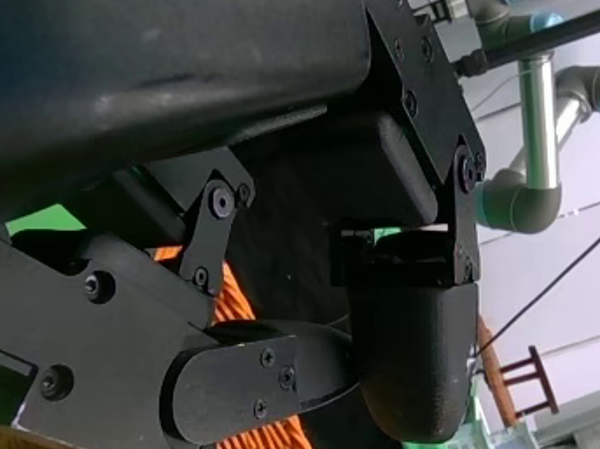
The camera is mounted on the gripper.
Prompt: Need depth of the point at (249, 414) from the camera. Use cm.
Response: roughly 12.4 cm

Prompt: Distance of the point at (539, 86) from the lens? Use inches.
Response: roughly 55.9 in

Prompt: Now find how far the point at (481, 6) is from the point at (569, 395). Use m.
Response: roughly 1.287 m

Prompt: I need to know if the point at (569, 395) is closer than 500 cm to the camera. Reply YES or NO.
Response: YES

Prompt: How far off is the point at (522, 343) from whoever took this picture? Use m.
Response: roughly 2.069 m

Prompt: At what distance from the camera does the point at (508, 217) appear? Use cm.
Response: roughly 156.5 cm

